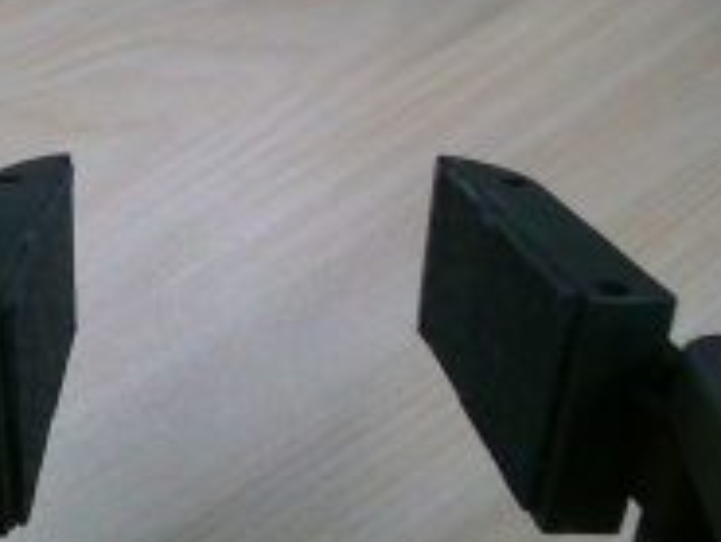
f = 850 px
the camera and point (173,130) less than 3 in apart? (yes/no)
no
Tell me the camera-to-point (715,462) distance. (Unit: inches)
2.8 in
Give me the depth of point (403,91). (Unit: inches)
7.6 in
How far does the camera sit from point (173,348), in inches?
6.0 in
